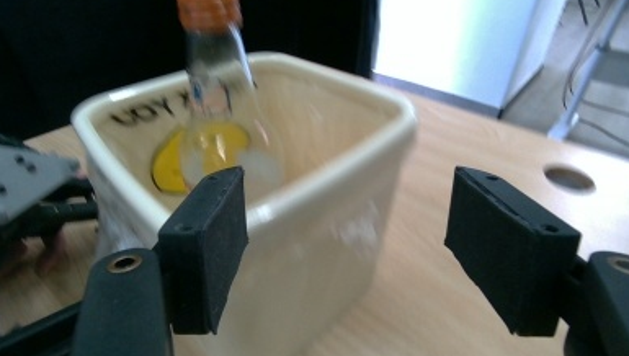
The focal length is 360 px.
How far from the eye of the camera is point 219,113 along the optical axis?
0.189 meters

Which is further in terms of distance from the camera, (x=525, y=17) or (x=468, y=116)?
(x=525, y=17)

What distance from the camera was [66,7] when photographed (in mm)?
1009

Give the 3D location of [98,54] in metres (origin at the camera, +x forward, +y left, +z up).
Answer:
(1.122, 0.688, 0.394)

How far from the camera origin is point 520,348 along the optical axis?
0.790 feet

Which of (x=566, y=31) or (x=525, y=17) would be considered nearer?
(x=525, y=17)

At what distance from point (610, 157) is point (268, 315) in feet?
1.489

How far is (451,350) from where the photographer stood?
241mm

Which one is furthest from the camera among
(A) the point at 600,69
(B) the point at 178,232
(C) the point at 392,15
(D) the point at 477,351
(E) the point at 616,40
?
(E) the point at 616,40

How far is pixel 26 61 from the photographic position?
3.266 ft

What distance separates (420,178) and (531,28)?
61.49 inches

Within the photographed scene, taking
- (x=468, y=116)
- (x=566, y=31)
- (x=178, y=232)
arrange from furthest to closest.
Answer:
(x=566, y=31) → (x=468, y=116) → (x=178, y=232)

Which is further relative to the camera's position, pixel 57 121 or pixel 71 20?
pixel 57 121

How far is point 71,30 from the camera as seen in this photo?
104.1 cm

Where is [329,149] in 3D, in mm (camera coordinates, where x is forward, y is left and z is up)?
(268, -11, 22)

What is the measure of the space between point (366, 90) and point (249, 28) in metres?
1.371

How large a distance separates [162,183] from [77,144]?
0.278 m

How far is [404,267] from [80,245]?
0.282m

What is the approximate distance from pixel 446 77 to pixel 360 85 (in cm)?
175.2

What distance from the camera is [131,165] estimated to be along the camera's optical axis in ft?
0.782

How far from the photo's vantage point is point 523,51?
62.21 inches

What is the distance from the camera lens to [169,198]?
0.257 m

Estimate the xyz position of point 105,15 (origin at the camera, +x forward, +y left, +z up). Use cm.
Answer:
(108.7, 64.9, 50.5)
